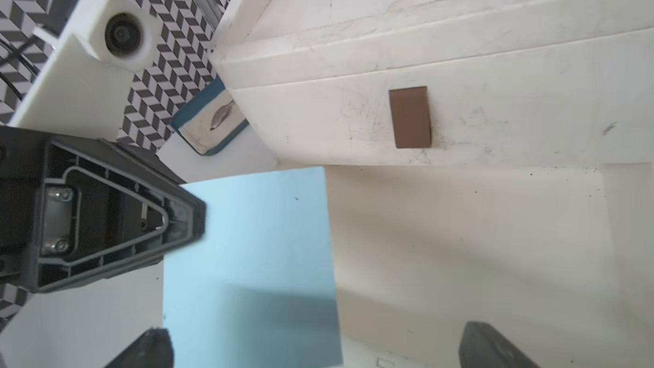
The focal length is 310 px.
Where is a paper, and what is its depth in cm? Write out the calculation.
Position in the image: (249, 282)
Opposite edges: (164, 287), (333, 271)
Span in pixels = √((333 - 164)² + (287 - 271)²) = 170 px
Actual span ≈ 7.0 cm
Distance from the camera = focal length × actual span / span in pixels = 310 × 7.0 / 170 = 12.8 cm
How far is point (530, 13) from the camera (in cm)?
12.4
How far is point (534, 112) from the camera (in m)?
0.155
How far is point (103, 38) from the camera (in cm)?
15.8
